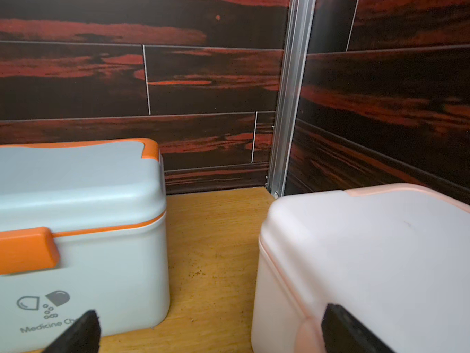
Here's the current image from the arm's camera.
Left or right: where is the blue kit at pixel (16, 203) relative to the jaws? I'm going with left.
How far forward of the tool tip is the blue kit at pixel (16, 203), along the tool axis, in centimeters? Around 8.6 cm to go.
